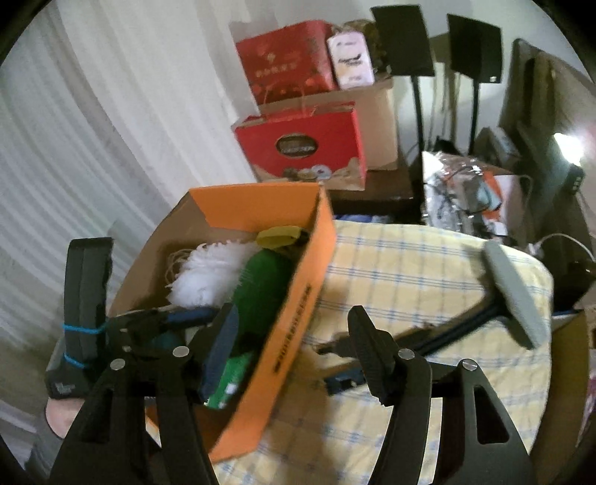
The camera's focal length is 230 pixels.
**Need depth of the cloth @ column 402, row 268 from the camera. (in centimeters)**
25.7 cm.

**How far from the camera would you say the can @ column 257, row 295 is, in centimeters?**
21.2 cm.

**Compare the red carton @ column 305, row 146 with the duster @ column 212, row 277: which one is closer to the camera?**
The duster.

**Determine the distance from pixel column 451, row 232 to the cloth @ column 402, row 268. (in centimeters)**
10.3 cm.

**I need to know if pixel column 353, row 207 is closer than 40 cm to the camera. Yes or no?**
No.

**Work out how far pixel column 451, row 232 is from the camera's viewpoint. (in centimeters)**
26.9 cm.

